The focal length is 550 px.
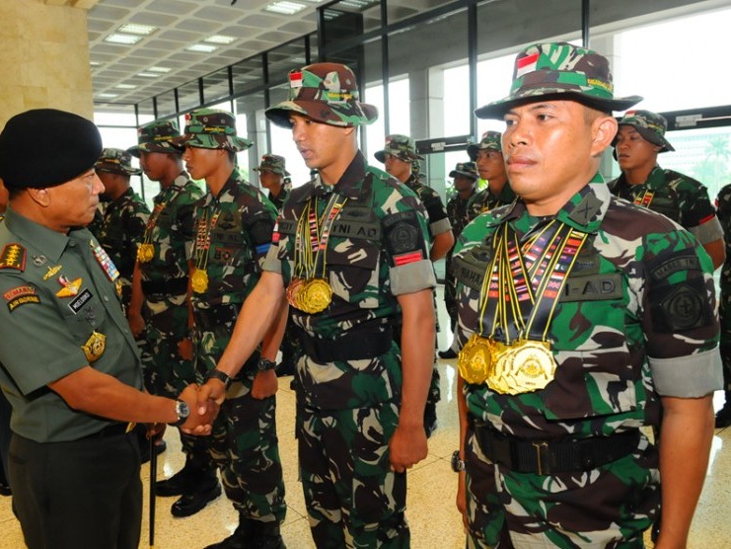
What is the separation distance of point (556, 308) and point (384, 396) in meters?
0.80

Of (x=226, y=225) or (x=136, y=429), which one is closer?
(x=136, y=429)

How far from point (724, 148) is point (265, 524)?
5.47m

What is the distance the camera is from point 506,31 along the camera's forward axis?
279 inches

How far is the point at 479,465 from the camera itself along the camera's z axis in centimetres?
126

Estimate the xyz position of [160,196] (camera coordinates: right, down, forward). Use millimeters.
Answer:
(-1200, -453, 3221)

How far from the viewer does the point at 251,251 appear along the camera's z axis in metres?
2.50

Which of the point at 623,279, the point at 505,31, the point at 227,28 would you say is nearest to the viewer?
the point at 623,279

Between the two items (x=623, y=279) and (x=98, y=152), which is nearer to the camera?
(x=623, y=279)

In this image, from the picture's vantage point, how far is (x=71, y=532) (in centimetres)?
141

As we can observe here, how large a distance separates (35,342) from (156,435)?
0.69 meters

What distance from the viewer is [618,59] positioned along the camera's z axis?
5.95 m

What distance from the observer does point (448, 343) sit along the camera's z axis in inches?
221

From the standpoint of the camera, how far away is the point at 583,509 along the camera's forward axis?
1125 mm

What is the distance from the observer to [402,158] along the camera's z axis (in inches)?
177

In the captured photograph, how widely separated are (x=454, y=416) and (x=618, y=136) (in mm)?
2034

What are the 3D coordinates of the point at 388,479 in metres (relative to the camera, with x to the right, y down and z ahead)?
(0.07, 0.66, 1.77)

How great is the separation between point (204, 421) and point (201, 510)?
1.25m

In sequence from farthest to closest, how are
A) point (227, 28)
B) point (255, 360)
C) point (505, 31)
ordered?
point (227, 28) > point (505, 31) > point (255, 360)

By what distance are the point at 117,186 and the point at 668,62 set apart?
16.9ft

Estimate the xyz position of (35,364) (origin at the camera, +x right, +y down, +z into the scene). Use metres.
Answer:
(-0.78, 0.21, 1.30)

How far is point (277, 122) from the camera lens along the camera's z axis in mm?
2126

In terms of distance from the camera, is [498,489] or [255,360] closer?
[498,489]
